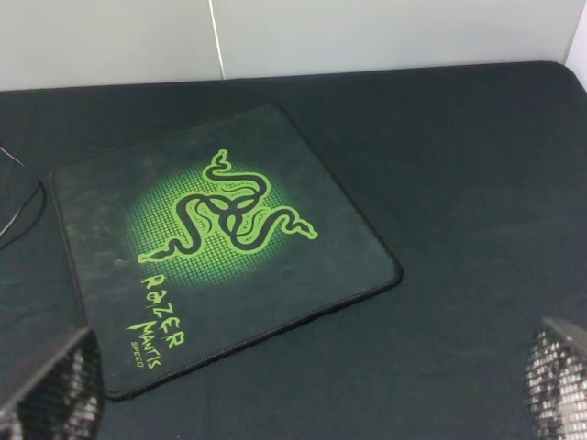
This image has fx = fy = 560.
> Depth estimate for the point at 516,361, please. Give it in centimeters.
Somewhere near 39.7 centimeters.
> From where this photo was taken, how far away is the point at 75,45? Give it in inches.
It's 24.3 inches away.
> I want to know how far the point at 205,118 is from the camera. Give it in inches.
Depth: 23.7 inches.
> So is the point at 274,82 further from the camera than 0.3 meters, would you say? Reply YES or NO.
YES
